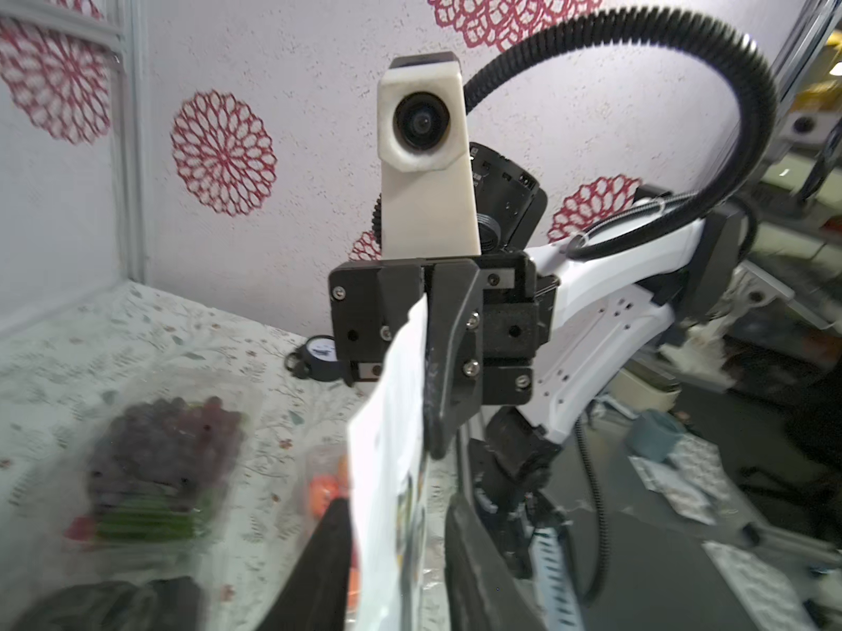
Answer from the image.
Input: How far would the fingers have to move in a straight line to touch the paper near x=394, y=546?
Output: 2.9 cm
